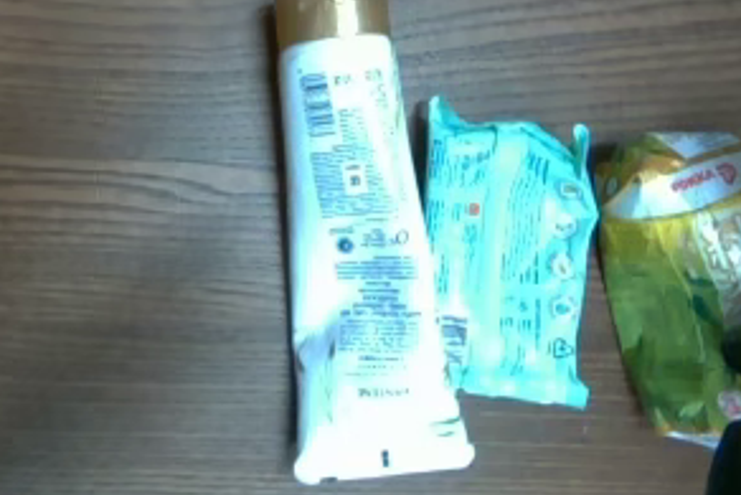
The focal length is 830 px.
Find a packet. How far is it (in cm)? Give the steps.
Position in the image: (506, 181)
Endpoints: (511, 123), (511, 397)
Size in the image = 397 − 123 = 274 px
Actual size ≈ 11.9 cm
Depth = focal length × actual size / size in the image = 830 × 11.9 / 274 = 36.0 cm
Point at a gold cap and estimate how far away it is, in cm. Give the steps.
Position in the image: (326, 8)
Endpoints: (276, 18), (387, 1)
Size in the image = √((387 − 276)² + (18 − 1)²) = 112 px
Actual size ≈ 4.6 cm
Depth = focal length × actual size / size in the image = 830 × 4.6 / 112 = 34.1 cm
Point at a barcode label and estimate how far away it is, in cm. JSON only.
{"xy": [315, 85], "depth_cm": 33.2}
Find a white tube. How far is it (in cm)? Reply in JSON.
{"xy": [376, 409], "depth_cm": 34.0}
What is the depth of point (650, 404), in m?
0.37
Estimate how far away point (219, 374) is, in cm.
36.5
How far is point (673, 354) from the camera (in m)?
0.35
